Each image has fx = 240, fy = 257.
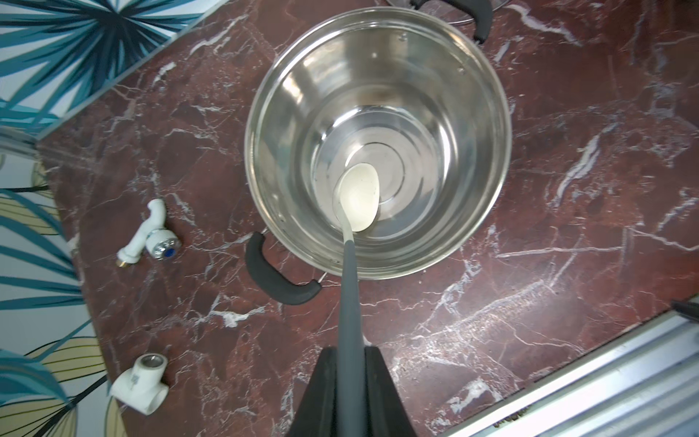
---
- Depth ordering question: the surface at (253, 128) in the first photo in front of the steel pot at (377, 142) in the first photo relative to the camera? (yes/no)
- yes
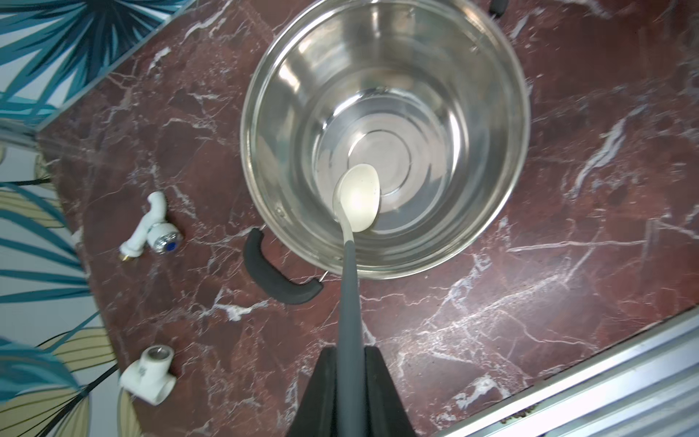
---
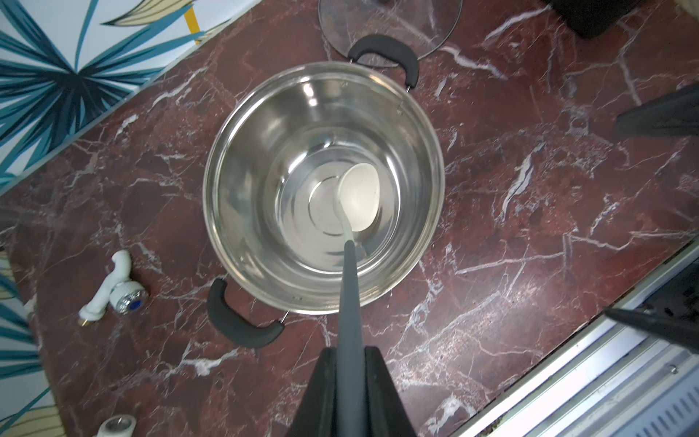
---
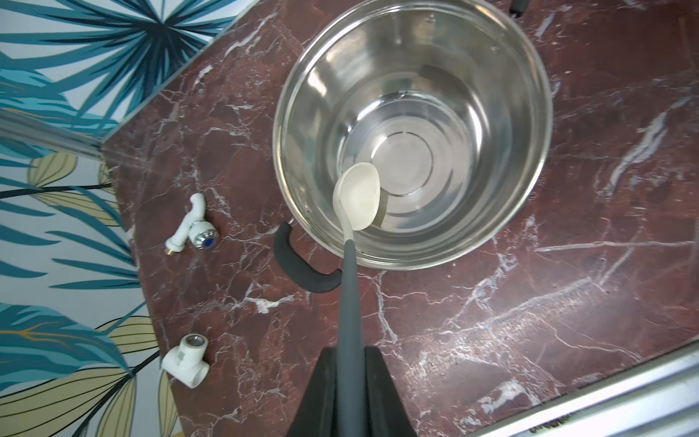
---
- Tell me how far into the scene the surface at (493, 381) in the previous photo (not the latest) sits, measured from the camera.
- ~315mm
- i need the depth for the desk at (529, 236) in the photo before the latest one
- ~340mm
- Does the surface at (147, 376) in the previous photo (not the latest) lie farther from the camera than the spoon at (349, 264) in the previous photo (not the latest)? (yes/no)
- yes
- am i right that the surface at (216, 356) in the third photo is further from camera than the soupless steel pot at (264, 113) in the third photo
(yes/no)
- yes
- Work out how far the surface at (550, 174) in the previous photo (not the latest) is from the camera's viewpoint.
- ~352mm
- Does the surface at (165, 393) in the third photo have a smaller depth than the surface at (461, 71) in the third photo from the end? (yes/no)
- no
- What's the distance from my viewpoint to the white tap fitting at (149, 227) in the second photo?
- ~362mm
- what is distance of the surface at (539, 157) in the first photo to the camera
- ~327mm
